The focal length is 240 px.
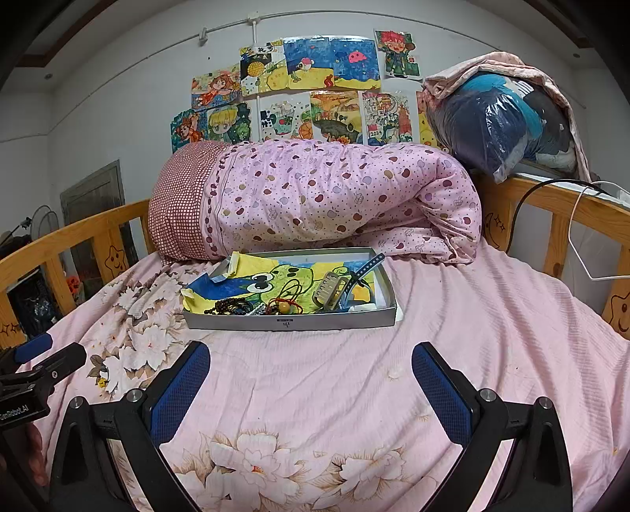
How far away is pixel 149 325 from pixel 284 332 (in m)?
0.269

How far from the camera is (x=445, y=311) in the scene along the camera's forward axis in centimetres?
32.5

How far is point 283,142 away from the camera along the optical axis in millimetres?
651

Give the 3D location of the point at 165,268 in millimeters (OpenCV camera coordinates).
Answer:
(-421, -16, 612)

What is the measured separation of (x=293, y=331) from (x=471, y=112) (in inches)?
24.76

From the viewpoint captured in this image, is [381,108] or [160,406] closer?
[160,406]

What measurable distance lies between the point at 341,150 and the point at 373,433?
0.622m

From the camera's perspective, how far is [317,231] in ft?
1.762

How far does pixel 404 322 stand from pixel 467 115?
0.524 m

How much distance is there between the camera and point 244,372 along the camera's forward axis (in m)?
0.282

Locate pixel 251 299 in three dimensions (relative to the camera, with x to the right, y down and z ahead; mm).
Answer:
(-114, 47, 452)

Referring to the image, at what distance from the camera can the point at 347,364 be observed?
0.280 metres

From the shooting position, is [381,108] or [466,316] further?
[381,108]

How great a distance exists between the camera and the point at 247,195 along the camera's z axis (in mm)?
556

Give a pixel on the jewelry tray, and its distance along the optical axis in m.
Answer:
[290, 322], 0.347 m

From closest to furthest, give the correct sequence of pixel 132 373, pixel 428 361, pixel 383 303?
1. pixel 428 361
2. pixel 132 373
3. pixel 383 303

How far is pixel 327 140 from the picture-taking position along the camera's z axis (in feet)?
3.649

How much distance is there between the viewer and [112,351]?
0.299m
